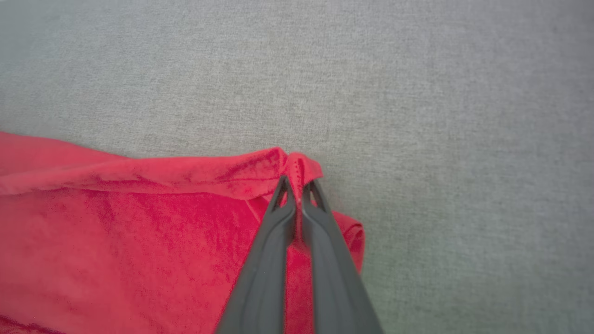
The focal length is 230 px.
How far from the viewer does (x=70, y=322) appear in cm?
14.1

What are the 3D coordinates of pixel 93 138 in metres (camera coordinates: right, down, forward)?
(-0.168, -0.021, 0.185)

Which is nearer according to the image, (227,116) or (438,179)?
(438,179)

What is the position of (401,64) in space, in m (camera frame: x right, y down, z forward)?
(0.077, -0.073, 0.166)

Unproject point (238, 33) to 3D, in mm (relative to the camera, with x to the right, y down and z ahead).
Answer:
(-51, -116, 201)

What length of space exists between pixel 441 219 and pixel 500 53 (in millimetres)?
131

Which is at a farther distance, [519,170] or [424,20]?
[424,20]

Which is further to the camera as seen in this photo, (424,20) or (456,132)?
(424,20)

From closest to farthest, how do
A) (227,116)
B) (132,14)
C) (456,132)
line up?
1. (456,132)
2. (227,116)
3. (132,14)

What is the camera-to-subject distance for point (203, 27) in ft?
0.691

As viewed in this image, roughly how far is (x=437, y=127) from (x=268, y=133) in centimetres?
11.2

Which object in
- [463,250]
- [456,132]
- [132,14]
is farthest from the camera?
[132,14]

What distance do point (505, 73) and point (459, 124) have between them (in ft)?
0.176

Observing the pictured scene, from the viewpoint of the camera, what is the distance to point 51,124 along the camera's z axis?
7.91 inches

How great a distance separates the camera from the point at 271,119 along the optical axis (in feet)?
0.542

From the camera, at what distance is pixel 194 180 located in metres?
0.148

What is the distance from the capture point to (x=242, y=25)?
204mm

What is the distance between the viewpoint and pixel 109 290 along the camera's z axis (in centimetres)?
14.4

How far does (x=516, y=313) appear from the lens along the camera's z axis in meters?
0.111

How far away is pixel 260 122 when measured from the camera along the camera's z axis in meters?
0.166

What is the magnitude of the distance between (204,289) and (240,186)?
0.065 m

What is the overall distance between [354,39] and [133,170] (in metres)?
0.188

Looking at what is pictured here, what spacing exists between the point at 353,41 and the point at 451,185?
0.418 ft
